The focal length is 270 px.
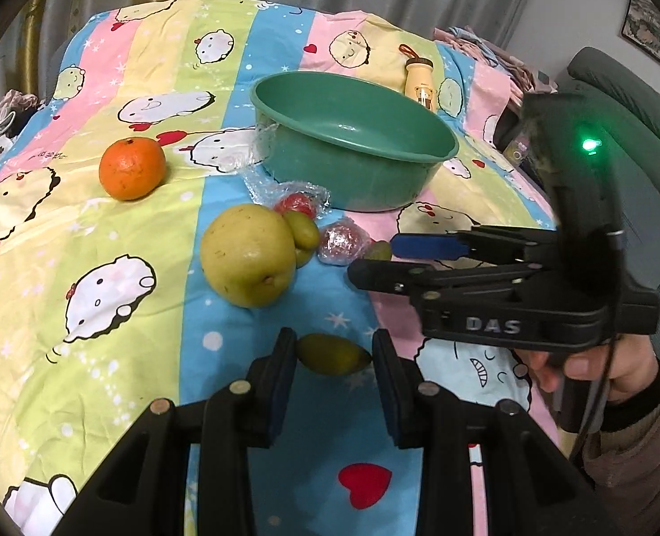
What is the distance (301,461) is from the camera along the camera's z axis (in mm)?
104

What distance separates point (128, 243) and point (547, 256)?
0.878ft

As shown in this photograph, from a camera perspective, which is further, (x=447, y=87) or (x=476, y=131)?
(x=476, y=131)

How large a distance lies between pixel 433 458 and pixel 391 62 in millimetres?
666

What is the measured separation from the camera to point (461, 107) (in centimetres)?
58.3

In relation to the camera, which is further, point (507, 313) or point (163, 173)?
point (163, 173)

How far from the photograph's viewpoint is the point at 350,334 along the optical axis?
0.517ft

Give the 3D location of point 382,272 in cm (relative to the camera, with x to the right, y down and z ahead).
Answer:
(2.8, 0.2, 14.5)

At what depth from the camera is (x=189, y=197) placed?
0.660ft

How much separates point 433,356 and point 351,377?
5.5 centimetres

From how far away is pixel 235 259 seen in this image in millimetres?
126

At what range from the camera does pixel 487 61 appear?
1.705 ft

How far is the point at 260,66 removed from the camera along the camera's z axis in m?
0.420

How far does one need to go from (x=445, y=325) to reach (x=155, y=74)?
607mm

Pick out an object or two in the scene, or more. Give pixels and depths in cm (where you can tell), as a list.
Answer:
- basin [355,139]
- orange [132,168]: 16.5 cm
- bottle [420,83]: 45.7 cm
- small oval fruit [333,354]: 11.0 cm
- large pear [247,255]: 12.7 cm

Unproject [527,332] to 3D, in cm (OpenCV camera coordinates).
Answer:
(7.4, 2.5, 8.1)

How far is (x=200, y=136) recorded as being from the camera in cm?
27.1

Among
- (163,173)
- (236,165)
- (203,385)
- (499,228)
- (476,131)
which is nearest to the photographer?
(203,385)
